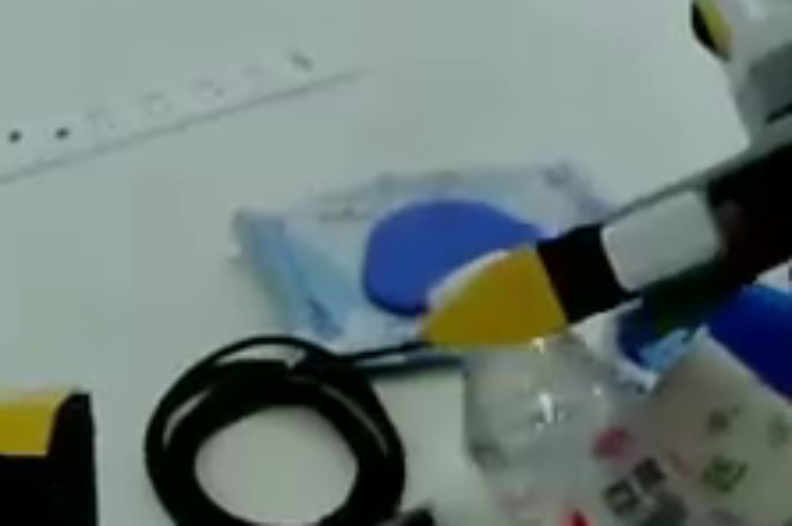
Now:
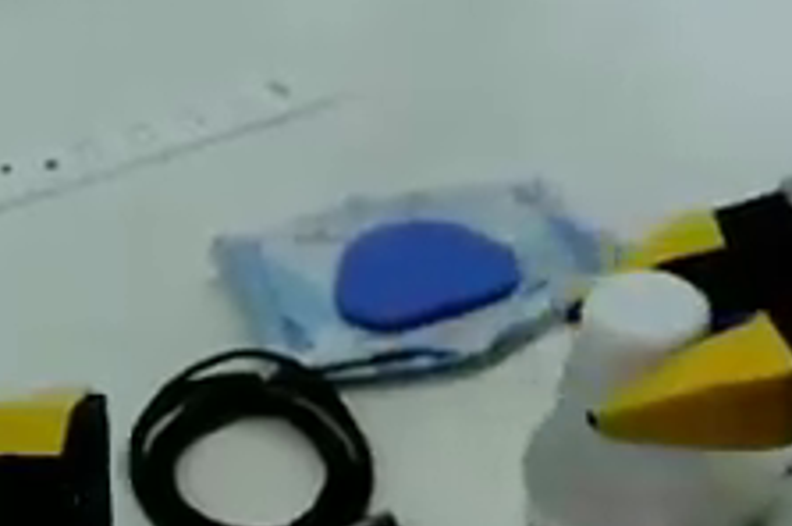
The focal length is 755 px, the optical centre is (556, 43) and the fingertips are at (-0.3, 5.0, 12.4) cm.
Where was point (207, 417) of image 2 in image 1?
[230, 406]
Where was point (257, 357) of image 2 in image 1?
[283, 343]
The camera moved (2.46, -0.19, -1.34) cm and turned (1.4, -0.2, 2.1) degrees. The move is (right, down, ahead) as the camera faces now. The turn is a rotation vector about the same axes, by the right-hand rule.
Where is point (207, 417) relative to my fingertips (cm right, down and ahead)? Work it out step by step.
In image 1: (230, 406)
Lens distortion: too large to triangulate
Depth: about 29.2 cm
Right of the camera: about -16.2 cm
Down from the camera: about 17.3 cm
Offset = (right, down, depth) - fingertips = (-16.2, 17.3, 29.2) - (-0.3, 5.0, 12.4) = (-15.9, 12.3, 16.8) cm
Would the fingertips close on that exact spot? no
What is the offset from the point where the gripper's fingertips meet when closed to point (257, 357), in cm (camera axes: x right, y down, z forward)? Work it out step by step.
In image 1: (283, 343)
Lens distortion: too large to triangulate
Depth: about 32.5 cm
Right of the camera: about -14.6 cm
Down from the camera: about 15.3 cm
Offset = (right, down, depth) - fingertips = (-14.6, 15.3, 32.5) - (-0.3, 5.0, 12.4) = (-14.3, 10.3, 20.1) cm
Would the fingertips close on that exact spot? no
